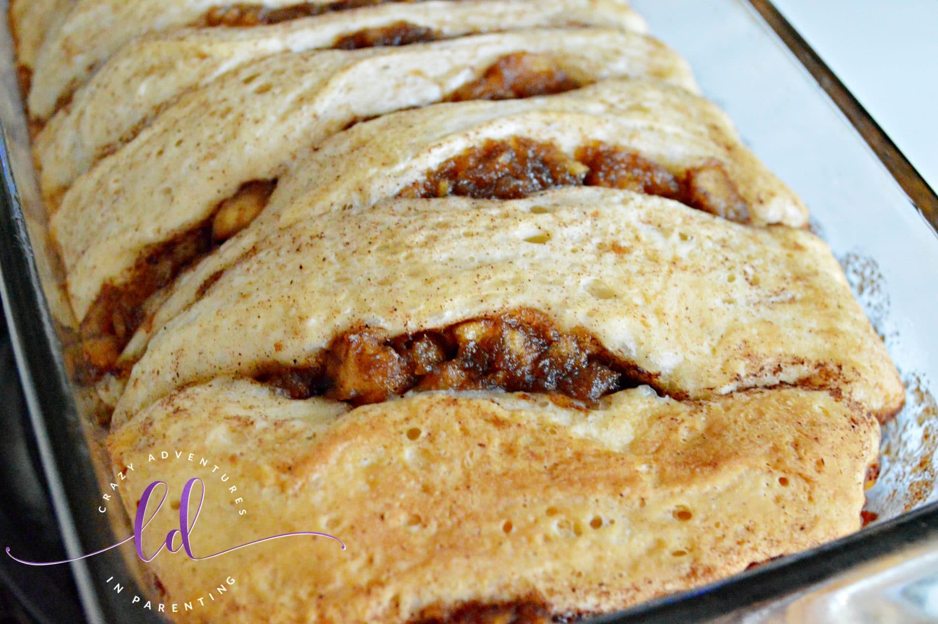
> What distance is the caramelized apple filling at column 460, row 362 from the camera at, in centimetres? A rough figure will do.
14
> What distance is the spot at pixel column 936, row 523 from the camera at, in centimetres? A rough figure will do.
12
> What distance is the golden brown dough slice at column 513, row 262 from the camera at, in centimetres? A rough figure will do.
14
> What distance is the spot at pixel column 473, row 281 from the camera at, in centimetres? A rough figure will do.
14
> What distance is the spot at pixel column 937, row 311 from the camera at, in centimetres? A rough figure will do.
17
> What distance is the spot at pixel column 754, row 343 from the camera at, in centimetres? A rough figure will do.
15
